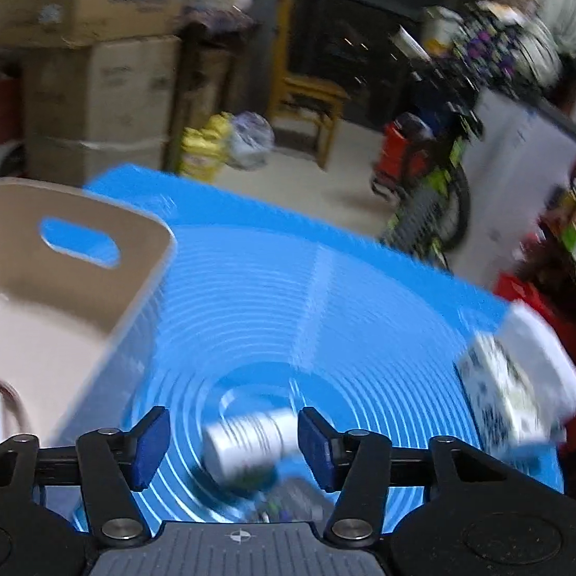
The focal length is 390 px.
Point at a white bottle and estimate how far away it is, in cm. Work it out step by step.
Location: (249, 445)
Edges: (245, 415), (255, 476)
Size in the image = √((255 - 245)² + (476 - 415)²) = 62 px
Real size ≈ 4.1 cm
Distance = focal length · real size / size in the image = 390 · 4.1 / 62 = 25.8 cm
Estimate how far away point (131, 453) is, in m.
0.093
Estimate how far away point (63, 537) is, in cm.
5.1
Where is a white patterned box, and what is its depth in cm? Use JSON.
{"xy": [518, 382], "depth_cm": 31.9}
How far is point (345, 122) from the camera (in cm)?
276.2
